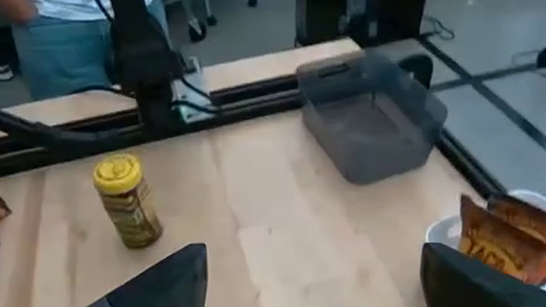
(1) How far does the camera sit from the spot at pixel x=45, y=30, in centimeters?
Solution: 107.3 cm.
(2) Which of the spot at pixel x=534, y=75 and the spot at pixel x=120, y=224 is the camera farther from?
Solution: The spot at pixel x=534, y=75.
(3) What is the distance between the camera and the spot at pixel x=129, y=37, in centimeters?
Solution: 54.6 cm.
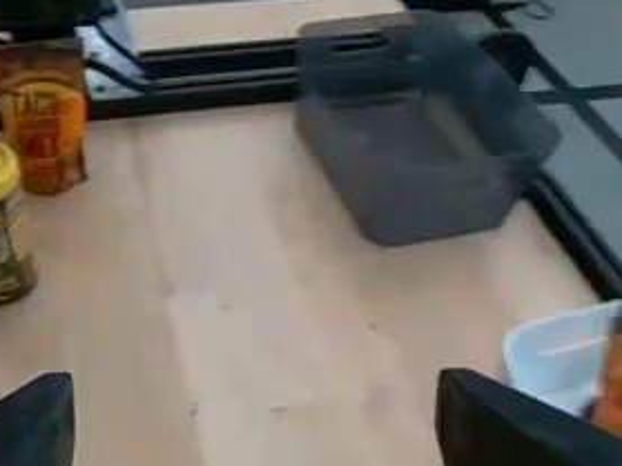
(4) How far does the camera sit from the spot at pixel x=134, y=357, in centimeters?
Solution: 44.8 cm.
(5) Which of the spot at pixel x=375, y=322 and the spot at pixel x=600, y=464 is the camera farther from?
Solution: The spot at pixel x=375, y=322.
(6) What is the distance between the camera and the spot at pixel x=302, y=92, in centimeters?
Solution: 61.0 cm.
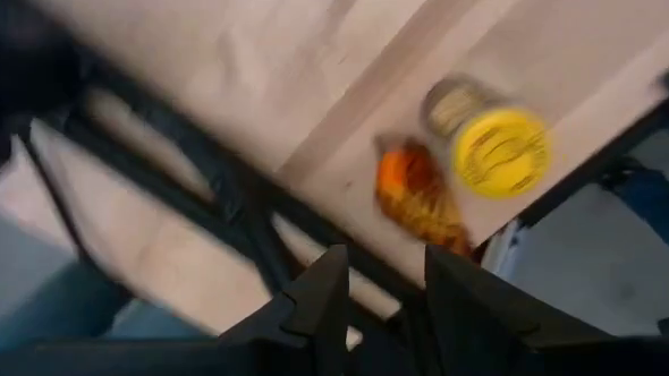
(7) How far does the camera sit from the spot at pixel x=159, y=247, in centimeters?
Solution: 34.7 cm.
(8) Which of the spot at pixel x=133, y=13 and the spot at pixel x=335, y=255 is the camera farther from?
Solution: The spot at pixel x=133, y=13.
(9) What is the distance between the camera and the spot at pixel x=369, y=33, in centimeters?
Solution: 26.3 cm.
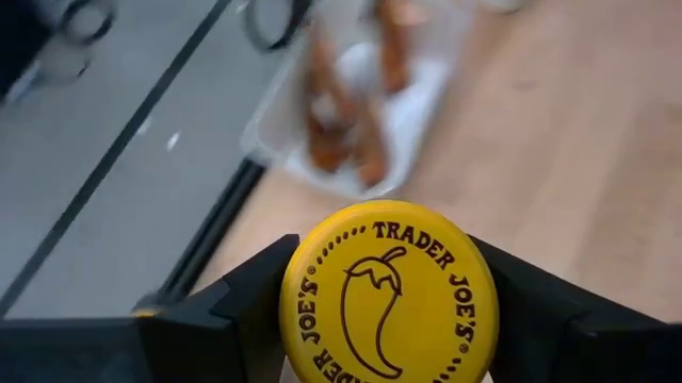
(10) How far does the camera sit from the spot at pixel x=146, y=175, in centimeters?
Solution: 141.0 cm.
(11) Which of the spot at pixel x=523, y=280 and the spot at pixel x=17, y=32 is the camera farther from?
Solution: The spot at pixel x=17, y=32.
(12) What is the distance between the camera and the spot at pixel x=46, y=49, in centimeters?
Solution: 171.8 cm.
